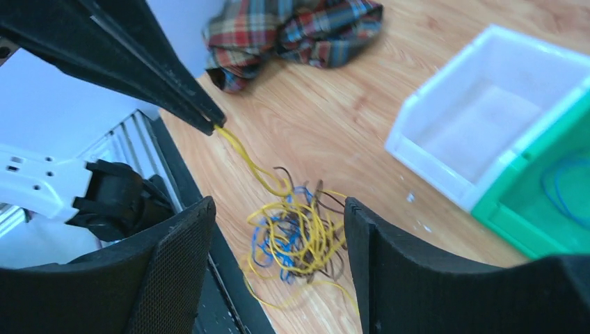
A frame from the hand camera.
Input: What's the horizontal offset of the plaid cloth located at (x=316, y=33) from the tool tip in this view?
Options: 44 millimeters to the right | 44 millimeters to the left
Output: 44 millimeters to the right
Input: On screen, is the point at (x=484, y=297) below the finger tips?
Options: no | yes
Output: yes
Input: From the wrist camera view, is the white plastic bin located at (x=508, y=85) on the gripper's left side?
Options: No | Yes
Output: No
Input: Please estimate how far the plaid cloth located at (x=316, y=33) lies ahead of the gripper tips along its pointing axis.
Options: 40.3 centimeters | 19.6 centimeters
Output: 40.3 centimeters
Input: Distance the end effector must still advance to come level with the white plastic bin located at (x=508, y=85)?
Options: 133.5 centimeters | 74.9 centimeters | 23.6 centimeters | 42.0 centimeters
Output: 23.6 centimeters
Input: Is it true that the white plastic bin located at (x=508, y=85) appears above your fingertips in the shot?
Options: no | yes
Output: yes
